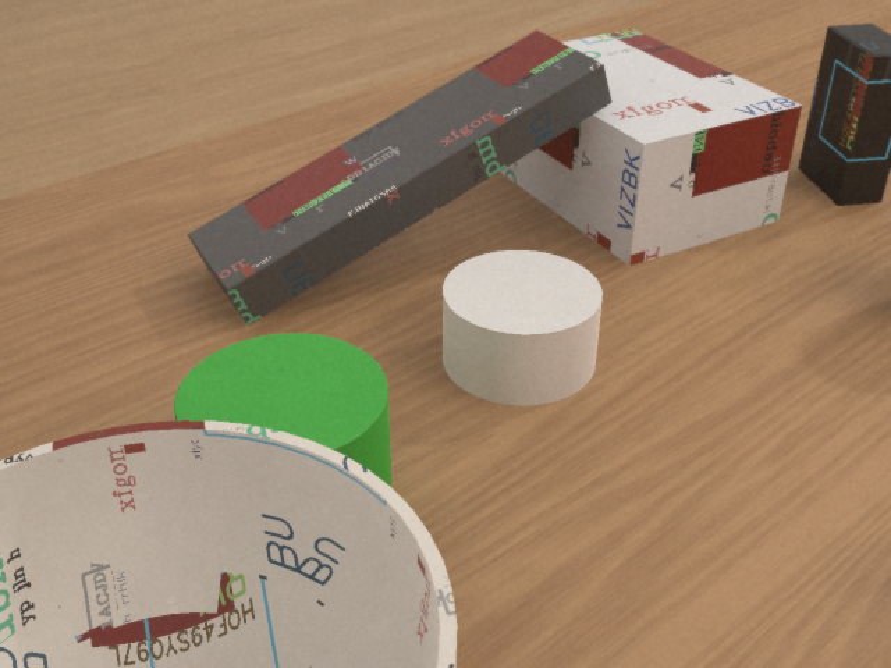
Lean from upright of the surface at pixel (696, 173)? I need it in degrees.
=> 0°
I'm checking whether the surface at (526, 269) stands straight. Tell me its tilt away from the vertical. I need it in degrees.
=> 90°
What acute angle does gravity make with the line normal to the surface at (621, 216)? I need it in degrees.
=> 90°
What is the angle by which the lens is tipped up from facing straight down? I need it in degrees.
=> 56°
